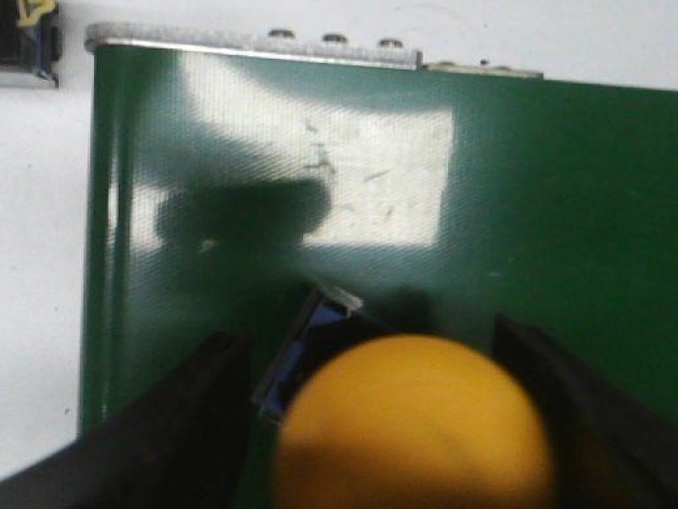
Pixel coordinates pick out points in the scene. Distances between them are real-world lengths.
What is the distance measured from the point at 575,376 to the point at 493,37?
16.2 cm

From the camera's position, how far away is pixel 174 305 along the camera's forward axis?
15.5cm

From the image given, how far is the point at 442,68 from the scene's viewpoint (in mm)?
158

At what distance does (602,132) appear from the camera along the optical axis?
0.531ft

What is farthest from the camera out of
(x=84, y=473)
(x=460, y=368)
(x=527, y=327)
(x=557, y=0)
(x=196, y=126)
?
(x=557, y=0)

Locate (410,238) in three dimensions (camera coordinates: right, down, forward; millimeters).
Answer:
(18, -4, 159)

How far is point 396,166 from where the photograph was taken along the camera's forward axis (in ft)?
0.518

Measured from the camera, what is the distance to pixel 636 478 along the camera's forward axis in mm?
76

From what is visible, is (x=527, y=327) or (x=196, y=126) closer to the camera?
(x=527, y=327)

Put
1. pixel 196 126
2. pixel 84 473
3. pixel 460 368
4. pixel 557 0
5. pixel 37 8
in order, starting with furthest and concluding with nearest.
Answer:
pixel 557 0 > pixel 37 8 > pixel 196 126 > pixel 460 368 > pixel 84 473

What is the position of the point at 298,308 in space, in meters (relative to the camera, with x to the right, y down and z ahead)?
(-0.010, 0.013, 0.157)

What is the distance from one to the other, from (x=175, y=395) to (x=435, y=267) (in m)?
0.081

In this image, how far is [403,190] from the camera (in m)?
0.158

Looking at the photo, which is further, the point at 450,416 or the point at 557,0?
the point at 557,0

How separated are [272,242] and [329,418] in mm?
67

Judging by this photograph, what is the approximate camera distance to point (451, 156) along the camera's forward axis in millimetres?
159

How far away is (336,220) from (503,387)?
7.0 centimetres

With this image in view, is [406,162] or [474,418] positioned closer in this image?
[474,418]

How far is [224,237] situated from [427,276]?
51 mm

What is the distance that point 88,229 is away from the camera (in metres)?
0.156

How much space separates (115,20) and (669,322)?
194 millimetres

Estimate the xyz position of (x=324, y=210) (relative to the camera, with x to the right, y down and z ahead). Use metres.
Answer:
(-0.004, -0.011, 0.157)

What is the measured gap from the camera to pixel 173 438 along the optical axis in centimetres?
8.5
